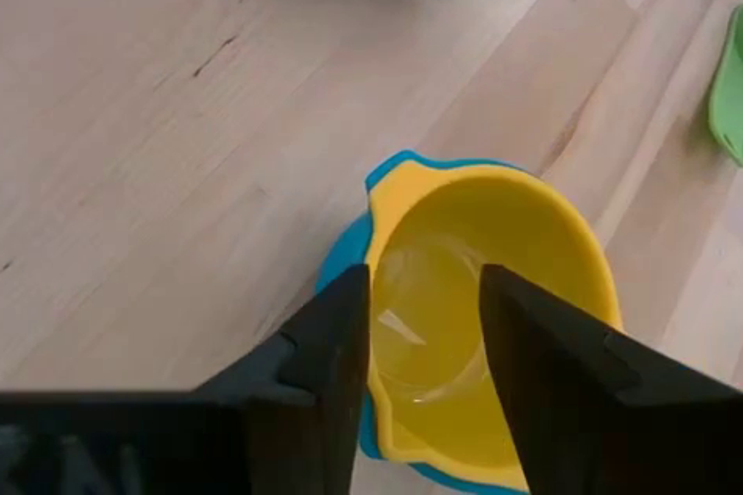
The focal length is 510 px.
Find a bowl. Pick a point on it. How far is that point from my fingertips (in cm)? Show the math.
Where the fingertips would meet: pixel (424, 299), depth ≈ 10.9 cm
Bowl: pixel (462, 214), depth ≈ 16.1 cm
Ahead = object depth - fingertip depth = 16.1 - 10.9 = 5.2 cm
Right of the fingertips ≈ 1.7 cm
Down from the fingertips ≈ -1.8 cm
Straight-line distance = sqrt(ahead^2 + right^2 + down^2) = sqrt(5.2^2 + 1.7^2 + (-1.8)^2) = 5.8 cm
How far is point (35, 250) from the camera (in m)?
0.14
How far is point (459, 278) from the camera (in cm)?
17.7
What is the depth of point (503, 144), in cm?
20.8
